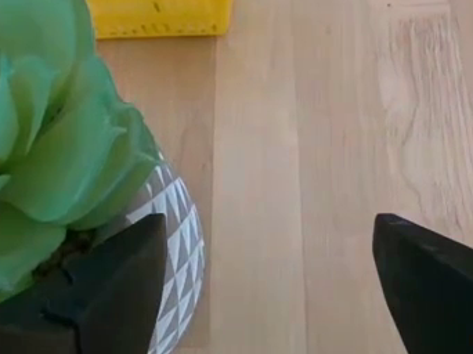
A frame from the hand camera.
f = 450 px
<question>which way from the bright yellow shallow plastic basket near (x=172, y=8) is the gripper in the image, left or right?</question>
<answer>right</answer>
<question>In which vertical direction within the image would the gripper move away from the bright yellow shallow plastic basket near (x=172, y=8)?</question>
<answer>down</answer>
